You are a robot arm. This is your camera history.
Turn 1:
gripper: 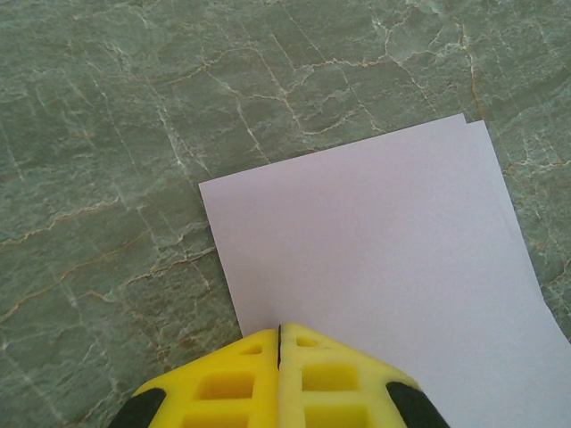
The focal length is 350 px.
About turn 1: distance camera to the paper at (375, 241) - 105 mm.
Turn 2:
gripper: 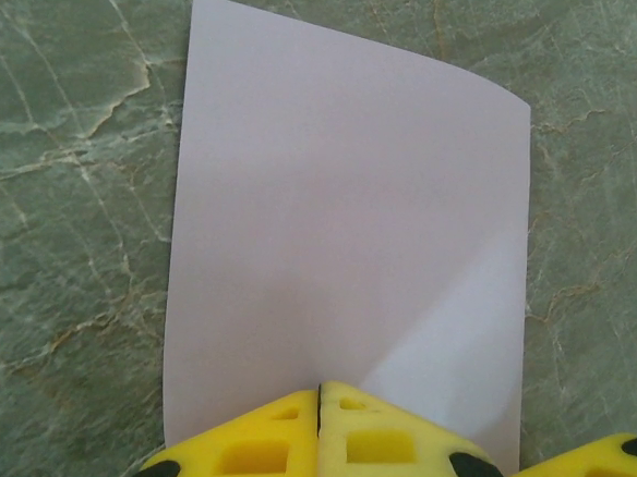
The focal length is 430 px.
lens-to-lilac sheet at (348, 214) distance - 101 mm.
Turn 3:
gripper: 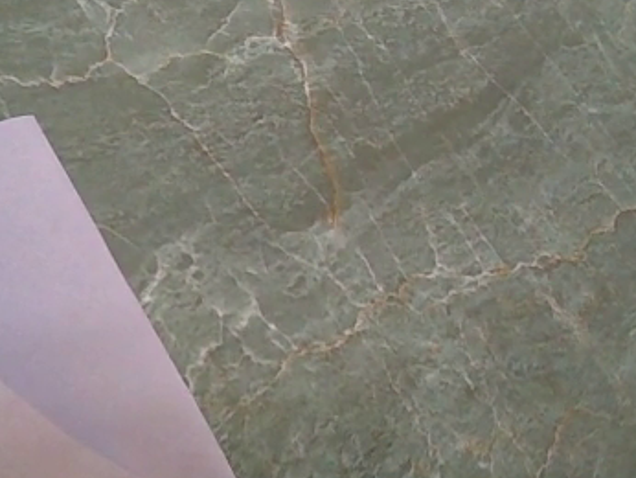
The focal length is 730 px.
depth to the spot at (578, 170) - 154 mm.
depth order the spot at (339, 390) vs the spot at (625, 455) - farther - The spot at (625, 455).
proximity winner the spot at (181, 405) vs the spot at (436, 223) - The spot at (181, 405).
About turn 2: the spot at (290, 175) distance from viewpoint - 95 mm.
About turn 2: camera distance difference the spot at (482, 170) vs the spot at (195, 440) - 55 mm.
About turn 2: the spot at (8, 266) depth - 71 mm.
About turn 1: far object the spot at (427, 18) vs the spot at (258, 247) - The spot at (427, 18).
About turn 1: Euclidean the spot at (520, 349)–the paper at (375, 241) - 61 mm.
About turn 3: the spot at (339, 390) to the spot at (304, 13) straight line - 67 mm.
